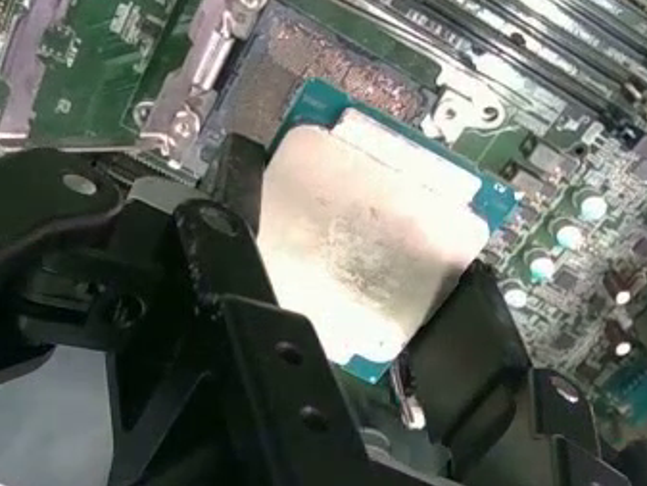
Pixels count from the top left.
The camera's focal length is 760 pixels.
- Is distance camera to the cpu at (361, 243) smaller than 70 mm?
= No.
- Which lies at a shorter distance from the camera: pixel (290, 435) or pixel (473, 302)?
= pixel (290, 435)
- In this picture, how far from the camera is pixel (621, 81)? (Unit: millimetres) Leave out the unit.
= 234
- Please tell me the depth of pixel (290, 243) as seen from the camera. (Unit: millimetres) Leave out the unit.
= 143
- For this photo, is pixel (98, 287) or pixel (108, 102) closer to the camera?
= pixel (98, 287)
- Is pixel (73, 116) less than 100 mm out from the lens?
= No.
- What's the 3D distance pixel (473, 302) to the cpu at (361, 243)? (Unit: millimetres) Leave out the unit.
= 23
